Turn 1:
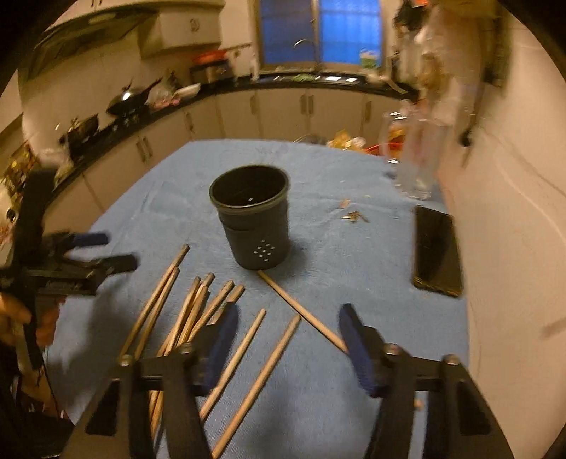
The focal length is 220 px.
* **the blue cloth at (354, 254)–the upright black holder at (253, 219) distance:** 0.138 m
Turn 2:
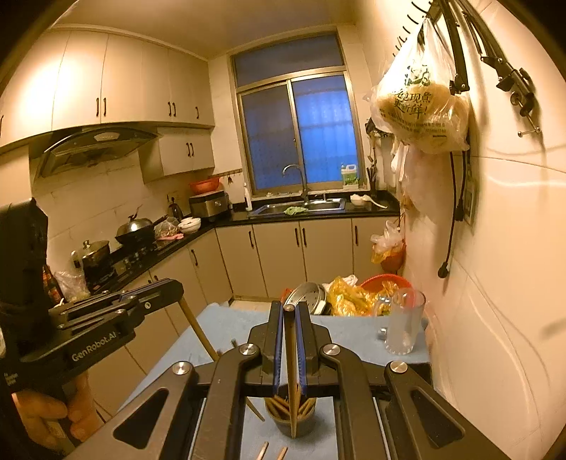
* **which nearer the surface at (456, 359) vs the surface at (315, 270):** the surface at (456, 359)
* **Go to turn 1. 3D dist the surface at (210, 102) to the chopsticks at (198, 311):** 1.620 m
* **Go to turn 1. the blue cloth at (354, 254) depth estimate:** 0.264 m
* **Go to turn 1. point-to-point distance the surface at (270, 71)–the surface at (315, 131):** 0.882 m
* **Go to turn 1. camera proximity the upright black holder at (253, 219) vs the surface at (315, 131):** the upright black holder at (253, 219)
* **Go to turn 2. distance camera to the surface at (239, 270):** 1.841 m
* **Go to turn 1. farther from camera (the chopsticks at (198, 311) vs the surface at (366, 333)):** the chopsticks at (198, 311)
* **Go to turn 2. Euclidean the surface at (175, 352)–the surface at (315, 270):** 1.245 m
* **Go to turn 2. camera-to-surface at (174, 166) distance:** 1.529 m
